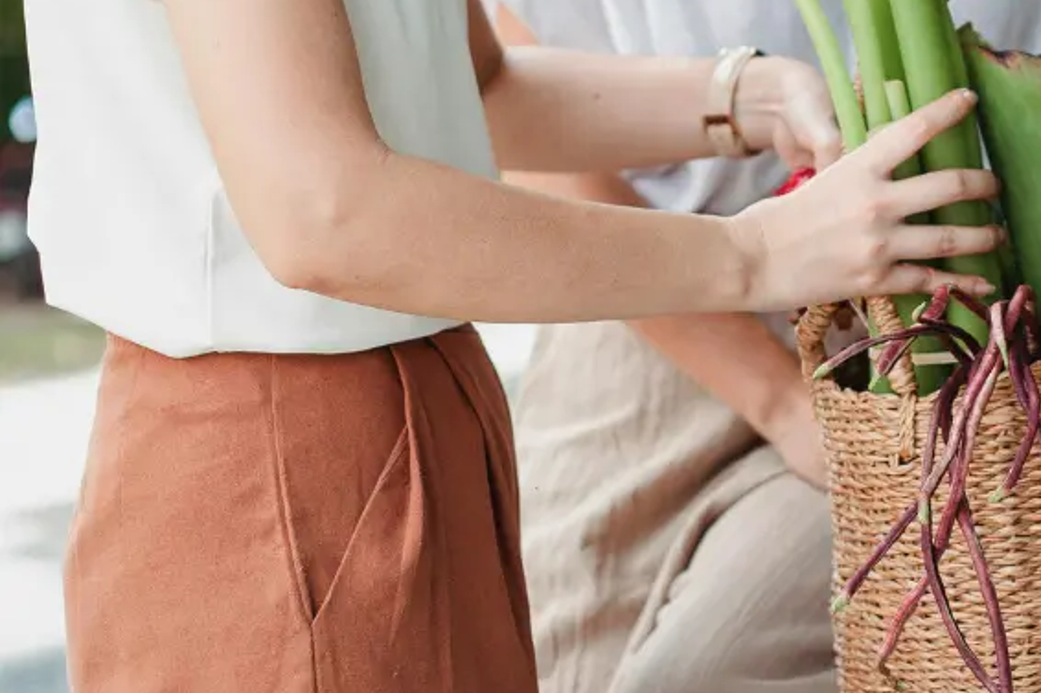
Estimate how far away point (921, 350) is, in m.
1.85
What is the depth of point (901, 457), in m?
1.79
